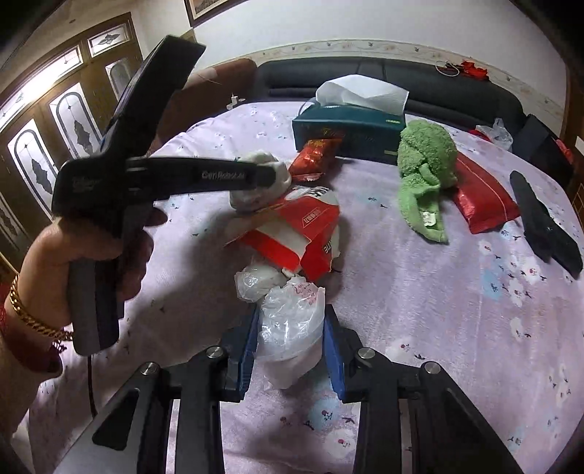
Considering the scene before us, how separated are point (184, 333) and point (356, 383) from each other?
131 millimetres

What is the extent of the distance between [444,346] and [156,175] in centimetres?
18.8

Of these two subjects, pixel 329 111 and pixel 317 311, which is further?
pixel 329 111

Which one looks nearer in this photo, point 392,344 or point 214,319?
point 392,344

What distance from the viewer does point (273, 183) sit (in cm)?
20.1

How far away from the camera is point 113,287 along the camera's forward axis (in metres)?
0.11

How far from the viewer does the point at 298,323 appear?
4.21 inches

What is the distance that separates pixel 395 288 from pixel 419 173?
0.12 m

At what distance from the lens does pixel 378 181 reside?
0.721ft

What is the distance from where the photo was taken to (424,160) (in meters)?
0.17

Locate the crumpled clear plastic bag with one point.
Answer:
[288,328]

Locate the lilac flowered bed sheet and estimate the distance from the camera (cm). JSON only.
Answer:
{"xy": [420, 310], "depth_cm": 12.9}

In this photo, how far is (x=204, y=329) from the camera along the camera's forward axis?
0.486ft

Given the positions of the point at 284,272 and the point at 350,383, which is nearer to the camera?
the point at 350,383

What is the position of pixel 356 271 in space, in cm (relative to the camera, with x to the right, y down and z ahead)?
(5.0, 1.4, 15.9)

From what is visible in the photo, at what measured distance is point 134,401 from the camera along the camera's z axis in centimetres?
5.0

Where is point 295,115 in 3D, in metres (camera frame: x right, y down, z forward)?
(0.016, -0.281, 0.402)

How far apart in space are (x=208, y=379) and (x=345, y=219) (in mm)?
167

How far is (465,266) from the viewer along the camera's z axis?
0.14 m
